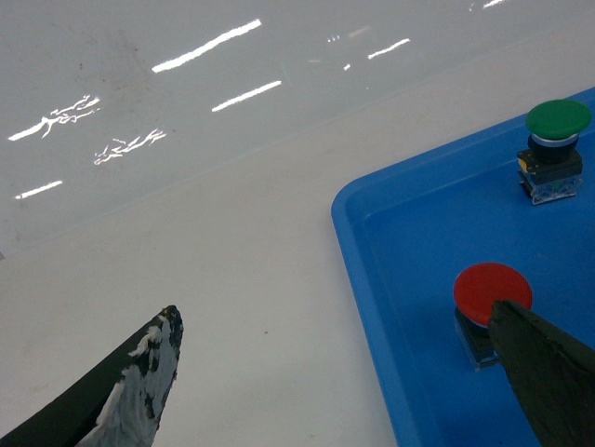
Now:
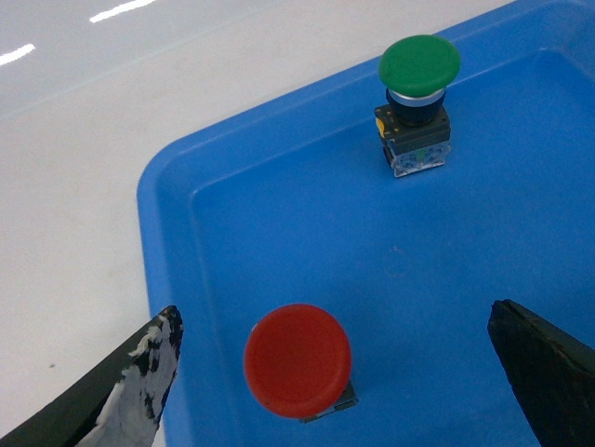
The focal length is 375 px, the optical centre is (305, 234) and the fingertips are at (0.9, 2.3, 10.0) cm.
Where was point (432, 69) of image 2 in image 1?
[569, 120]
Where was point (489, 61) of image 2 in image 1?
out of view
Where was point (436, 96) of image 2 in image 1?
[572, 139]
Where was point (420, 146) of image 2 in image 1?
[556, 178]
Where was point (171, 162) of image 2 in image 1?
[353, 193]
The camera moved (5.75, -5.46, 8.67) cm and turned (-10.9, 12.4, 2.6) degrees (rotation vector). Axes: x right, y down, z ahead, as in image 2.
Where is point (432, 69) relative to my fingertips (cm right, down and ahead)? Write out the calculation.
In image 1: (569, 120)
Lens distortion: small, but there's too little parallax to triangulate reliably
Depth by eye ≈ 17.6 cm
Right of the camera = (x - centre x) * depth / focal length = (432 - 305) * 17.6 / 375 = 6.0 cm
Down from the camera = (y - centre y) * depth / focal length = (69 - 234) * 17.6 / 375 = -7.7 cm
From the fingertips = (right, down, depth) - fingertips = (6.0, -7.7, 17.6) - (0.9, 2.3, 10.0) = (5.1, -10.0, 7.6) cm
Between the fingers? no
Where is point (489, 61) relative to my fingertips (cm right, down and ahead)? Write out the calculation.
In image 1: out of view, so can't triangulate
Depth by eye ≈ 25.7 cm
Right of the camera ≈ 12.7 cm
Down from the camera ≈ -12.0 cm
From the fingertips = (right, down, depth) - fingertips = (12.7, -12.0, 25.7) - (0.9, 2.3, 10.0) = (11.8, -14.3, 15.7) cm
Between the fingers? no
